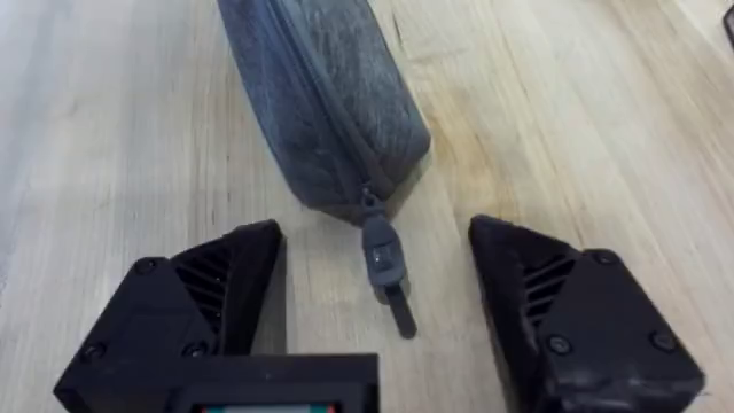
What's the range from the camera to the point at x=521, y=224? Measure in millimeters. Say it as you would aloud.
Two hundred nine millimetres.
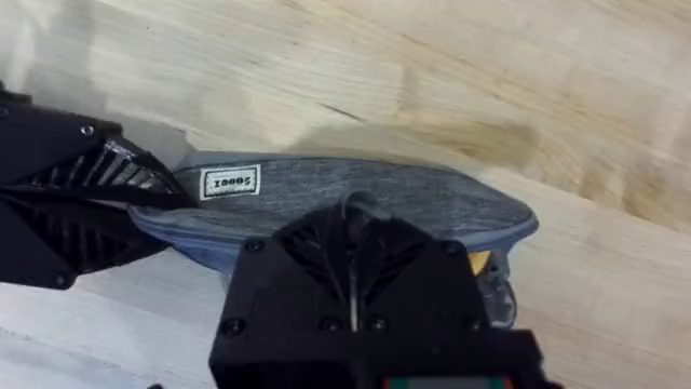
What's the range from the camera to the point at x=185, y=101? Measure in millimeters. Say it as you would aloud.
Two hundred seventy-six millimetres.
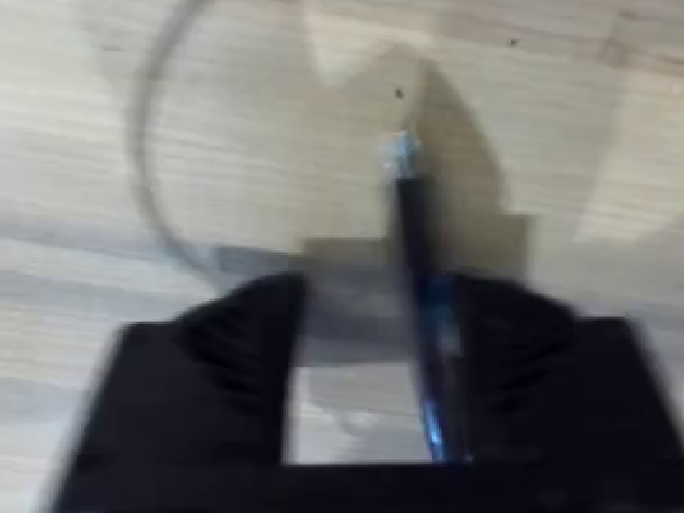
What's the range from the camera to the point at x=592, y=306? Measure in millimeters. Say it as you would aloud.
Two hundred eight millimetres.
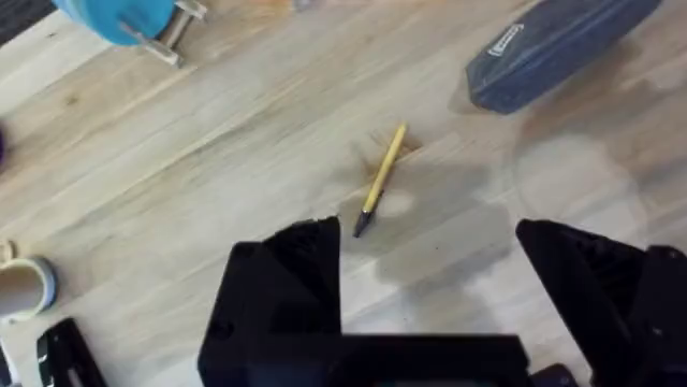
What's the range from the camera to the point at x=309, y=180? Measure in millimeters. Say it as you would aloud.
Four hundred eighty millimetres.
